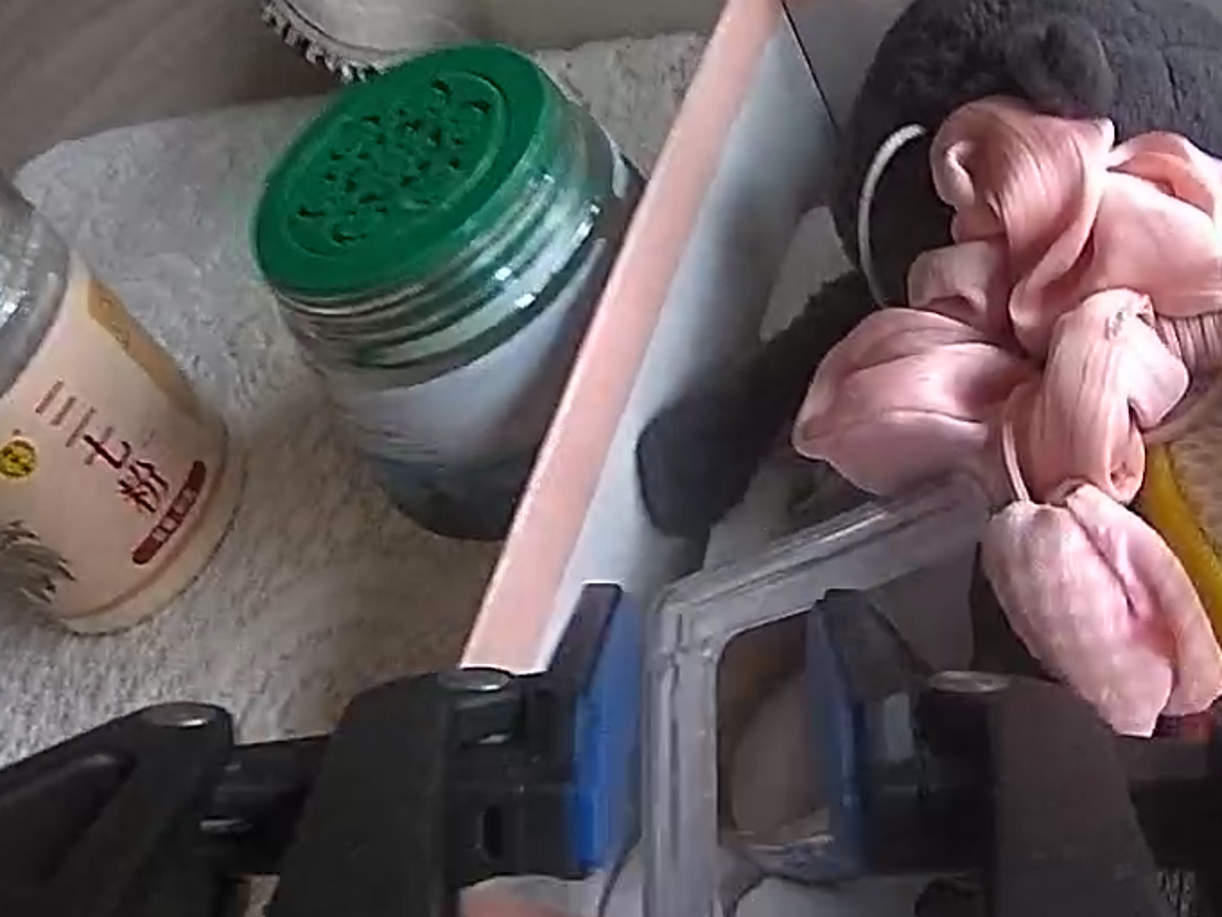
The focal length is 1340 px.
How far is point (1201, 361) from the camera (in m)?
0.176
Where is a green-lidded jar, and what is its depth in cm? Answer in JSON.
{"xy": [442, 221], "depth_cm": 22.5}
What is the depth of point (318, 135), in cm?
25.7
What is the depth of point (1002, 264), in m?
0.183
